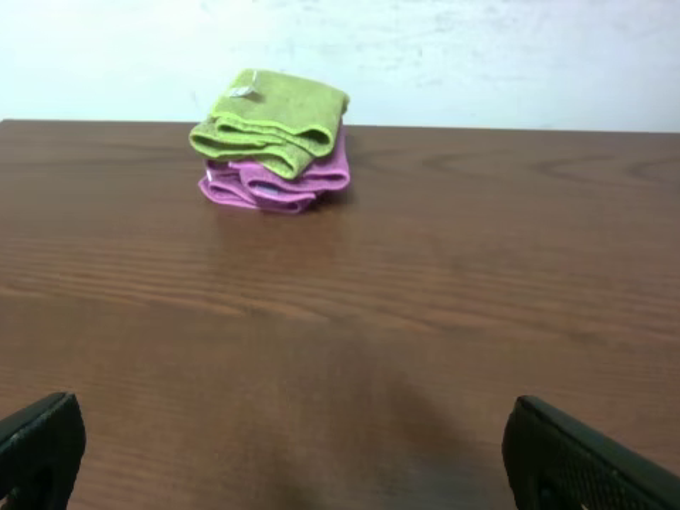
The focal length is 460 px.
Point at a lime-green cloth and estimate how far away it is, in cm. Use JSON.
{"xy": [272, 126], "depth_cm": 38.9}
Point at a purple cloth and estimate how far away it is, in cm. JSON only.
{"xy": [240, 184], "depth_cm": 42.8}
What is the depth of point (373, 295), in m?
0.346
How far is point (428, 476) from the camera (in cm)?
23.7
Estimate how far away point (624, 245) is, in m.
0.378
